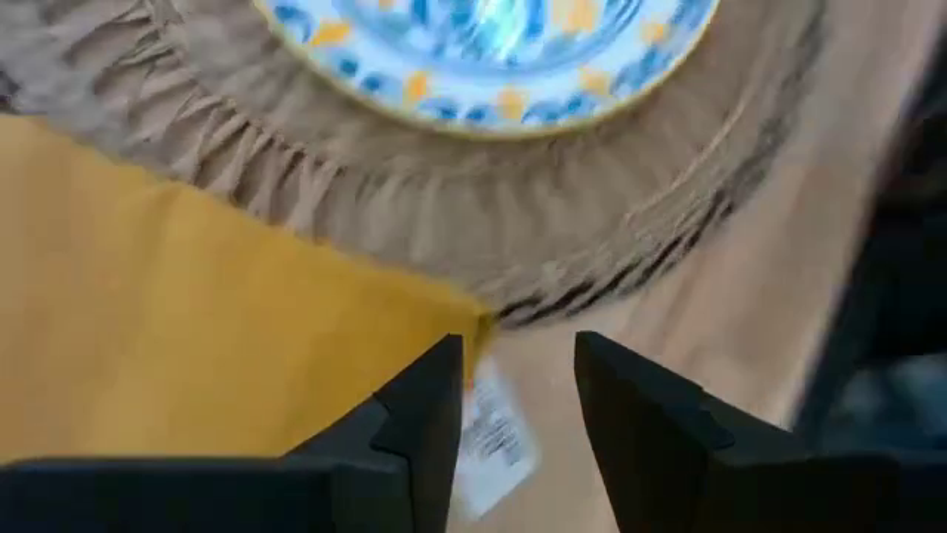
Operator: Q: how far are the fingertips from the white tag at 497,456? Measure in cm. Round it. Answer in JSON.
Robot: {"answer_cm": 9}
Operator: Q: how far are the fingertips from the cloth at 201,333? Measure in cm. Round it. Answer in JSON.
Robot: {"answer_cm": 11}
